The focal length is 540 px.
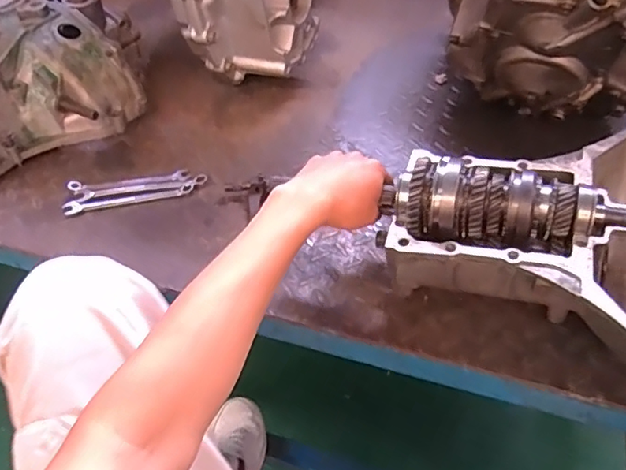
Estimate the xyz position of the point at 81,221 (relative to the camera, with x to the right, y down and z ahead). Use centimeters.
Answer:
(-28.8, -1.7, 66.7)

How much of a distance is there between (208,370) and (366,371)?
0.877 m

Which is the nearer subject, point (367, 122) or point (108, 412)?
point (108, 412)

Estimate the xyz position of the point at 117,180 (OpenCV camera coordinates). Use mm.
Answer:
(-262, -72, 718)

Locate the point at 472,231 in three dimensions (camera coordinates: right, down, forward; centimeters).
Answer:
(15.0, -0.3, 50.2)

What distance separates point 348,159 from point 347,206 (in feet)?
0.201

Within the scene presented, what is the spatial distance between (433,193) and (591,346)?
0.220 metres

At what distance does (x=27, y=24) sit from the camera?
0.727 meters

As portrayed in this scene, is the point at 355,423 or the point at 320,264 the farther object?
the point at 355,423

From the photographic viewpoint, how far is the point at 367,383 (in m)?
1.179

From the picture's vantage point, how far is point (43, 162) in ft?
2.444

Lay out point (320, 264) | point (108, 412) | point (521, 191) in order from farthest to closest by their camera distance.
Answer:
point (320, 264) → point (521, 191) → point (108, 412)

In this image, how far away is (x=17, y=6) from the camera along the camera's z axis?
74.1cm

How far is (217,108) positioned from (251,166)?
159 millimetres

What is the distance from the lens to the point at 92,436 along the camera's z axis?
1.027 ft

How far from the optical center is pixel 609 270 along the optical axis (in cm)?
56.8

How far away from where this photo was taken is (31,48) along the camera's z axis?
722mm

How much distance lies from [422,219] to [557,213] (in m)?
0.115

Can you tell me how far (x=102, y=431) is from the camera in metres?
0.315

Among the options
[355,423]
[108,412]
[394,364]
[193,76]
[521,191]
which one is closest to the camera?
[108,412]

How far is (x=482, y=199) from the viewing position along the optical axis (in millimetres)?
479

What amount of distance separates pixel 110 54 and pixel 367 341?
0.537 m

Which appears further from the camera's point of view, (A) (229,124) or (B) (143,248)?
(A) (229,124)
